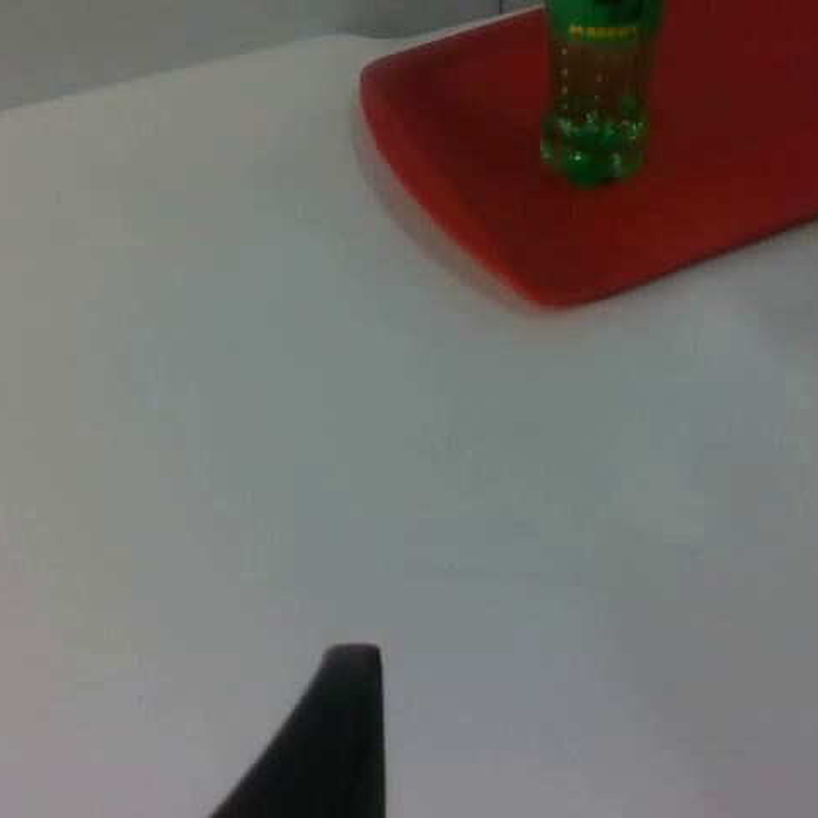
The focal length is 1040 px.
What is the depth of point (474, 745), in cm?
40.8
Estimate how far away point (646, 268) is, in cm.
56.4
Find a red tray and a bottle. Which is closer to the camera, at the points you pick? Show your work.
Red tray: at (788, 115), depth ≈ 65.1 cm
Bottle: at (599, 38), depth ≈ 53.7 cm
Depths: 53.7 < 65.1
Answer: bottle
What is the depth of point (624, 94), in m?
0.576
